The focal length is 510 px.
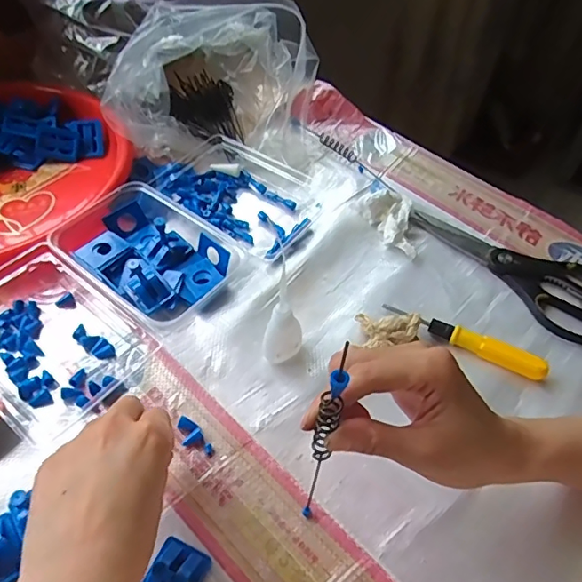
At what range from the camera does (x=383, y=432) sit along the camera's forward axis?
0.276 metres

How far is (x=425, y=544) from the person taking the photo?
34.8cm

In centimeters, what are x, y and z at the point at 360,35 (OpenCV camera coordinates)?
(20.9, -76.8, 150.5)

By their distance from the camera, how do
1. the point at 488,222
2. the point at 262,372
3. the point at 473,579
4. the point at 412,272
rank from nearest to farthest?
the point at 473,579 → the point at 262,372 → the point at 412,272 → the point at 488,222

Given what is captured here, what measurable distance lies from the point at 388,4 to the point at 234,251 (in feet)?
4.105

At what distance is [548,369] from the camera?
16.36 inches

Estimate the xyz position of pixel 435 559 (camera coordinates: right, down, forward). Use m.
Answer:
(0.098, 0.181, 0.343)

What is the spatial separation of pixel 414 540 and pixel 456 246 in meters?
0.288

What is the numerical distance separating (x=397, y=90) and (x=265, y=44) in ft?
3.935

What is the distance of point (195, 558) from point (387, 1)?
1.487m

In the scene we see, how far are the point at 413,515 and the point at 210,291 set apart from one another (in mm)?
254

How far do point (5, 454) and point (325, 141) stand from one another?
0.469m

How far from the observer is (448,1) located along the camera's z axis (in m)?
1.337

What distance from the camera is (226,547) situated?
345mm

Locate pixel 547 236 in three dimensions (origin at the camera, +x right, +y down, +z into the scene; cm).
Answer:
(27.3, -5.8, 53.3)

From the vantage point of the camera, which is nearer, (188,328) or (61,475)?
(61,475)

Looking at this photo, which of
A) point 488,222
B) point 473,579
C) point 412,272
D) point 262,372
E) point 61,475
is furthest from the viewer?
point 488,222

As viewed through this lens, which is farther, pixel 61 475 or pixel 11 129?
pixel 11 129

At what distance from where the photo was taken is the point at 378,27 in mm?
1479

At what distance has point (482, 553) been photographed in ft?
1.138

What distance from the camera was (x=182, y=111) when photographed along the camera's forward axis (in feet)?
2.002

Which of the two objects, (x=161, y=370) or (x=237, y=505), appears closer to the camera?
(x=237, y=505)

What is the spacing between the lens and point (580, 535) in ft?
1.141
